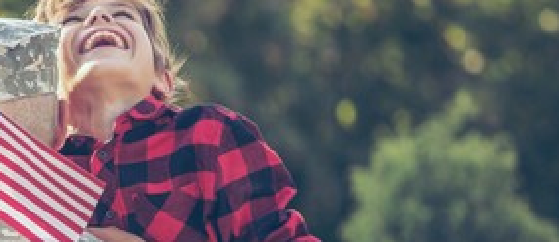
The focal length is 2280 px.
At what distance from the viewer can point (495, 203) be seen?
41.4 ft

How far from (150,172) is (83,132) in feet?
0.70

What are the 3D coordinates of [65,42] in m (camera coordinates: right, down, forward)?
(-0.41, -0.15, 4.42)

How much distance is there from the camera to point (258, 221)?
4166 millimetres

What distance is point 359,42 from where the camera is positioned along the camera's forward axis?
607 inches

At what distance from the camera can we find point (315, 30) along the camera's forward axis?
15.3 metres

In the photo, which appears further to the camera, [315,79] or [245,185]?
[315,79]

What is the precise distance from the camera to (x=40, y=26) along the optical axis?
13.4 feet

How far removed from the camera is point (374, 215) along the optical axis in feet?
41.3

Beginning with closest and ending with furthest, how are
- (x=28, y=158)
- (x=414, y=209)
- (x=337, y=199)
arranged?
(x=28, y=158) → (x=414, y=209) → (x=337, y=199)

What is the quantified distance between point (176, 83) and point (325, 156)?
1053 cm

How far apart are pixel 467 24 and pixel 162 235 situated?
37.0ft

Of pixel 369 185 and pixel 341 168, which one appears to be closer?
pixel 369 185

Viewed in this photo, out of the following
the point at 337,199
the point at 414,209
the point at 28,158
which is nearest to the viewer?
the point at 28,158

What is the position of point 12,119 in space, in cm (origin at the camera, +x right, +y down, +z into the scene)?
(-48, 0, 410)

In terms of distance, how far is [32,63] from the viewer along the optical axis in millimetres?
4014

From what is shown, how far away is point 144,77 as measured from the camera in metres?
4.38

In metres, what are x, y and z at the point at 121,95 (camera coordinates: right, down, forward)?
(-0.30, -0.05, 4.35)

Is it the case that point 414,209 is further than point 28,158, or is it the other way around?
point 414,209

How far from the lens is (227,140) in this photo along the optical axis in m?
4.21

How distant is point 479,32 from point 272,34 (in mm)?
1398

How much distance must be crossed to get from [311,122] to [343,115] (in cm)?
23

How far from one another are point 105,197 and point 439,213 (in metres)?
8.33
